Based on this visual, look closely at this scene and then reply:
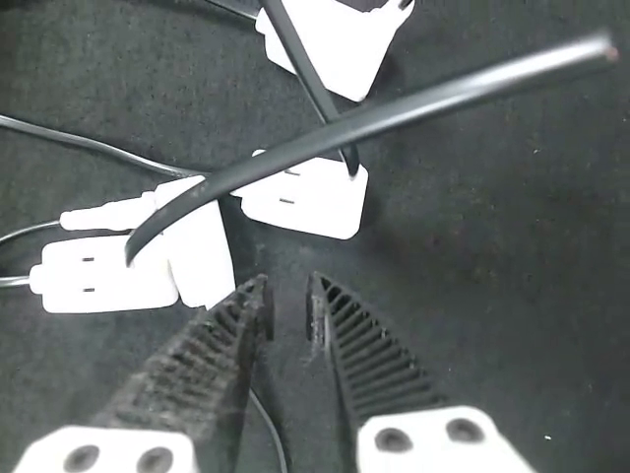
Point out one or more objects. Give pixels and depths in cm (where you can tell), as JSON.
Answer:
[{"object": "white socket", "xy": [305, 195], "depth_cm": 17.1}, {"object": "white plug", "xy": [335, 44], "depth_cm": 17.2}, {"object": "stiff black cable", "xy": [413, 104]}]

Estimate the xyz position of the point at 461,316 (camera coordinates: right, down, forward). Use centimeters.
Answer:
(6.5, 3.7, 19.3)

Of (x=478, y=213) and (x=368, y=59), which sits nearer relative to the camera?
(x=368, y=59)

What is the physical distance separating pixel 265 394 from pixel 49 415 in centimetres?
9.1

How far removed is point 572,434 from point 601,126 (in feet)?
0.44

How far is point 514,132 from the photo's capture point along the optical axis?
197mm

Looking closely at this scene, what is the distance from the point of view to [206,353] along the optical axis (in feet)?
0.32

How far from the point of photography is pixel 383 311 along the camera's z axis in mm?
192

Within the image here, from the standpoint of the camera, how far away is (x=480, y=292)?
193 millimetres

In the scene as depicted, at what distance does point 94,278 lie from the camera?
167 mm

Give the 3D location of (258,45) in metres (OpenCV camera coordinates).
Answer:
(-0.022, -0.081, 0.198)

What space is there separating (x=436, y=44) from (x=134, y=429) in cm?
18.9

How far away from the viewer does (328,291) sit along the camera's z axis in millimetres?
123

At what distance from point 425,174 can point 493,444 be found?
13.7cm

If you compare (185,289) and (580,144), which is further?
(580,144)

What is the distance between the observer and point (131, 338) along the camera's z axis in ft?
0.62

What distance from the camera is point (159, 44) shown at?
0.20 meters
